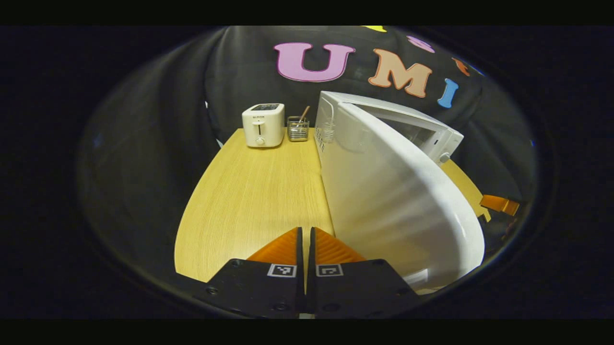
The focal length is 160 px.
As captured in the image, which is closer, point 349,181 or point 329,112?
point 349,181

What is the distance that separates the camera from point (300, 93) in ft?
1.857

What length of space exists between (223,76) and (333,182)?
2.103 ft

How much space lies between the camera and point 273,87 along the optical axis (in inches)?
21.32

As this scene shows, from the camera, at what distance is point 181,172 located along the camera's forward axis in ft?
1.496

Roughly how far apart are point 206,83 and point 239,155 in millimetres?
415

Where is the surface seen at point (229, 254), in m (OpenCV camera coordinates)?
(-0.143, 0.166, 0.219)

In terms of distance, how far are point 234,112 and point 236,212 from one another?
54.0 centimetres

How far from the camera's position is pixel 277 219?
302 mm

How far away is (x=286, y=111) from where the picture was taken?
626 mm

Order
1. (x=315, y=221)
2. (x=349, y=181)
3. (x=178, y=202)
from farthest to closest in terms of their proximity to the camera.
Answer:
1. (x=178, y=202)
2. (x=315, y=221)
3. (x=349, y=181)

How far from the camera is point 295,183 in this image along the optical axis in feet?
1.296

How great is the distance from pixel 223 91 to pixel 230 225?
60.6 cm

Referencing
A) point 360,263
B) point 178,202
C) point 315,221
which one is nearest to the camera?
point 360,263

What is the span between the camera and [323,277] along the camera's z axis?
64 mm

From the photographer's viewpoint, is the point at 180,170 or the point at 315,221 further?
the point at 180,170

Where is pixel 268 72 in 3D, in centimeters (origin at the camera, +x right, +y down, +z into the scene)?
(-15.8, -48.0, 48.1)

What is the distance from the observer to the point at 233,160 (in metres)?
0.449

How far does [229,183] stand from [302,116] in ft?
1.348

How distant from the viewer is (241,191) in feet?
1.147

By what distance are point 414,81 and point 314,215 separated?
0.777 metres

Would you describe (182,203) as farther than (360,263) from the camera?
Yes

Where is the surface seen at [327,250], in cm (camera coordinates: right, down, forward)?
(1.5, 6.5, 10.1)
